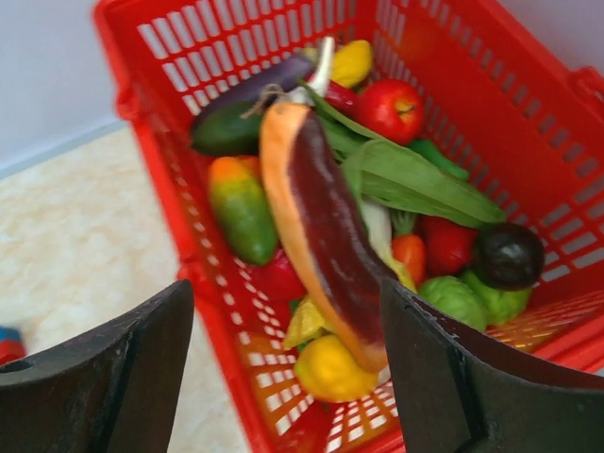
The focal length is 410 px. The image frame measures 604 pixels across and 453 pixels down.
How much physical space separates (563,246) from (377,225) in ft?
0.559

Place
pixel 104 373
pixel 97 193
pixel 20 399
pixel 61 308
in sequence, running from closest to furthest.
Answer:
pixel 20 399
pixel 104 373
pixel 61 308
pixel 97 193

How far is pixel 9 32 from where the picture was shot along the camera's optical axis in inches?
19.00

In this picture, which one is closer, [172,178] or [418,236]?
[172,178]

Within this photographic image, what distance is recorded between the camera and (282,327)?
420mm

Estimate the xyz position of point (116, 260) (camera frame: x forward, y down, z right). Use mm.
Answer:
(539, 46, -247)

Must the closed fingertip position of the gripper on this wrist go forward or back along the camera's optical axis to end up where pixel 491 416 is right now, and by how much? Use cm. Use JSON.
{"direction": "back", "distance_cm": 8.2}

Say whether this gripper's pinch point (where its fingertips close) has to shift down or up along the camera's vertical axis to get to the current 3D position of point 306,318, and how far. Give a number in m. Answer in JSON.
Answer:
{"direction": "down", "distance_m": 0.070}

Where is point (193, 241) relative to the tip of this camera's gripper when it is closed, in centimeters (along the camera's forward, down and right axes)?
(13.4, -1.1, -7.0)

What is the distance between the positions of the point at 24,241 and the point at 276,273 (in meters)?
0.396

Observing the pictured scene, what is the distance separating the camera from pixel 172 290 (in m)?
0.124

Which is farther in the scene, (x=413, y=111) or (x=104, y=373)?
(x=413, y=111)

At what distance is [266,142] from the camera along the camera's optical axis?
0.378m

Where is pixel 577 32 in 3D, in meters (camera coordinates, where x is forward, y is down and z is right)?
(0.314, -0.149, 0.212)

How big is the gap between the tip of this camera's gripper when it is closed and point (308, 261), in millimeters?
237

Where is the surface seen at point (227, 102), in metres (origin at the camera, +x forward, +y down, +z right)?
(0.484, -0.147, -0.088)

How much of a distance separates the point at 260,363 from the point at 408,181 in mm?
229

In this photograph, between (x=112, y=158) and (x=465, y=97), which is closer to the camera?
(x=465, y=97)

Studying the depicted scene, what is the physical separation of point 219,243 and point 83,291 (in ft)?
0.911

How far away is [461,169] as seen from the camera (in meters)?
0.451

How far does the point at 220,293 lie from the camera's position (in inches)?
10.94

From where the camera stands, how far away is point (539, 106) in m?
0.331

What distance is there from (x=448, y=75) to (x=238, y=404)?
36.8 cm

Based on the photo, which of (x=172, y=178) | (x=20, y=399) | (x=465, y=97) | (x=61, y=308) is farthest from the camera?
(x=61, y=308)

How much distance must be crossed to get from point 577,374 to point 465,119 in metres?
0.396

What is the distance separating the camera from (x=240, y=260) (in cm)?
38.9

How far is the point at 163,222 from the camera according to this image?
55.5 centimetres
